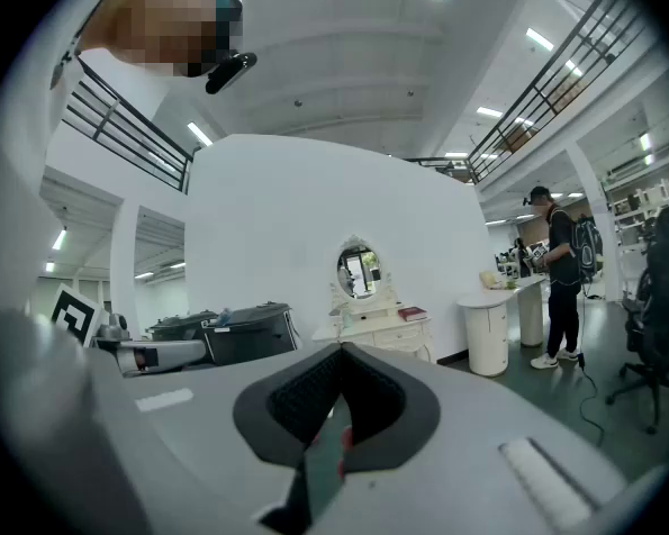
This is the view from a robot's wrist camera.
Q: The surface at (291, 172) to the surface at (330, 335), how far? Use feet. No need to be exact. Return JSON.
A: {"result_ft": 6}
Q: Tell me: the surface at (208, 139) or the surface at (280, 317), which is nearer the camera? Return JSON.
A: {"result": "surface at (280, 317)"}
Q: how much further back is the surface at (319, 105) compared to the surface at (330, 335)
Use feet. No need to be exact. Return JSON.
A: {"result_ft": 7}
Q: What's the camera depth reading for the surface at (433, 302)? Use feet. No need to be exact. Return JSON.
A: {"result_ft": 5}
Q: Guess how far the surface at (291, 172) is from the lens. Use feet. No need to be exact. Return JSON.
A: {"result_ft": 6}
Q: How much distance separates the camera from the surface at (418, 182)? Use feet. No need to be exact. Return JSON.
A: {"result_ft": 6}
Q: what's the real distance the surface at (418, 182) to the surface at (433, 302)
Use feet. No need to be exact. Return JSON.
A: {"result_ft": 5}
